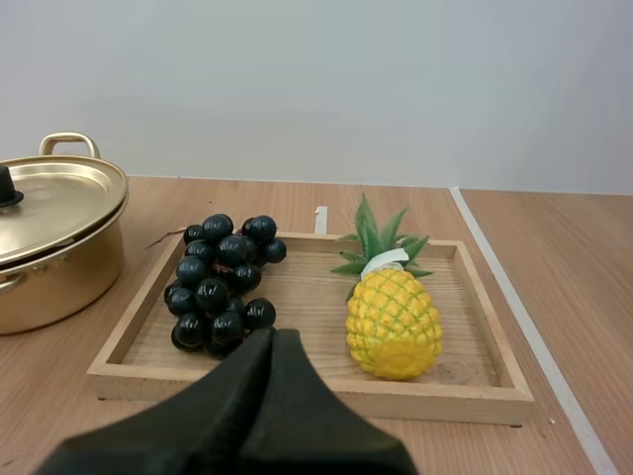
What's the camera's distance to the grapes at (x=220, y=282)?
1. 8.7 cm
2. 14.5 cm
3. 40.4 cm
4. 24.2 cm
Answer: 4. 24.2 cm
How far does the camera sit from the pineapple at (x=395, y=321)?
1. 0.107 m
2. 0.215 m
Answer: 2. 0.215 m
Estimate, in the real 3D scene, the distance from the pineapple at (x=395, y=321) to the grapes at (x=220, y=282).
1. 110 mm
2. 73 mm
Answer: 1. 110 mm
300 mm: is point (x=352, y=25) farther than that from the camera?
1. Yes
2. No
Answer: 1. Yes
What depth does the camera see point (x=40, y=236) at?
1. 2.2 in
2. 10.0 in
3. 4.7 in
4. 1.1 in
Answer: 2. 10.0 in
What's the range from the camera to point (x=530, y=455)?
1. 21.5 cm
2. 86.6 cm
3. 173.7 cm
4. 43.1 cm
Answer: 1. 21.5 cm
